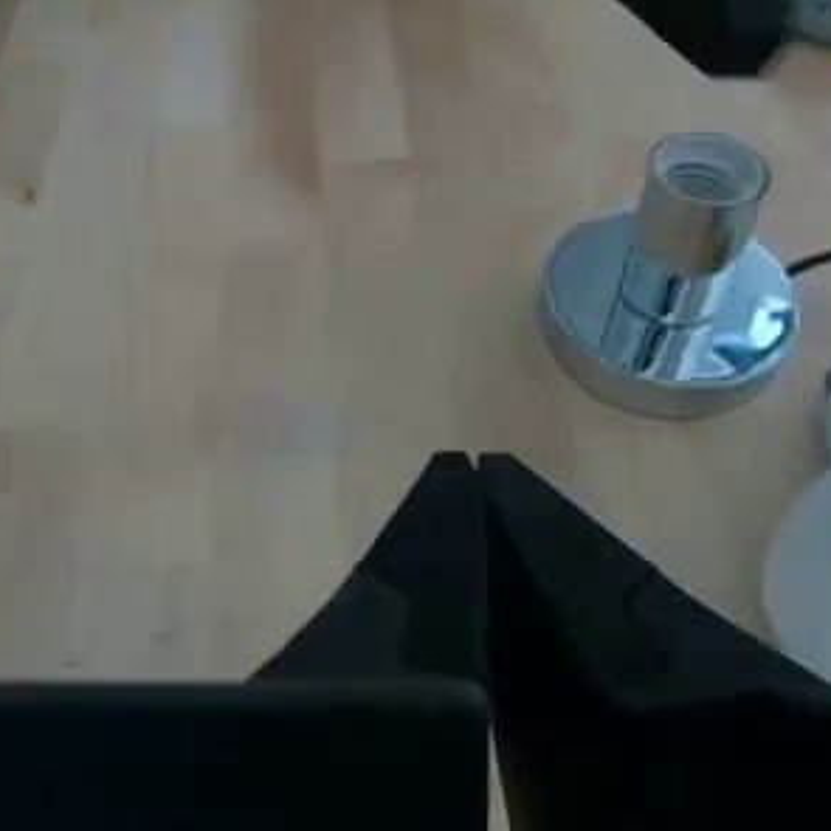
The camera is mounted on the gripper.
[request] Which side edge of the image, left or right, would the silver socket disc reach if pushed sideways along the longest route out?
[reply] Left
[request] From the viewpoint of someone looking out from the camera, is the silver socket disc on their left or right?
[reply] Right
